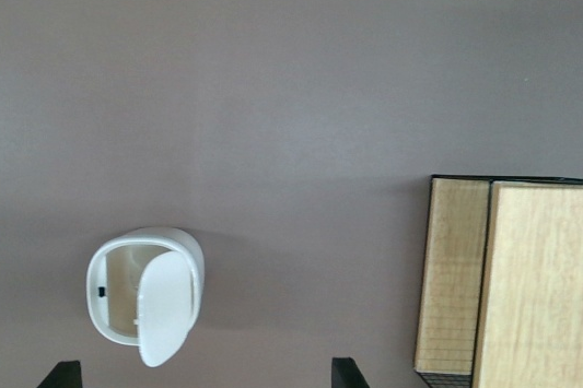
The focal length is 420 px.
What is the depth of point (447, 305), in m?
0.607
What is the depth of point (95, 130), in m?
0.610
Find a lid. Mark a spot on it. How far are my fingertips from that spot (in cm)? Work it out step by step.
Where the fingertips would meet: at (211, 356), depth ~ 15.5 cm
Lid: at (165, 292), depth ~ 47.8 cm
Ahead = object depth - fingertip depth = 47.8 - 15.5 = 32.3 cm
Right of the fingertips ~ -7.2 cm
Down from the fingertips ~ 3.8 cm
Total distance = sqrt(ahead**2 + right**2 + down**2) = sqrt(32.3**2 + (-7.2)**2 + 3.8**2) = 33.3 cm
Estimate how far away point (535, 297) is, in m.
0.448
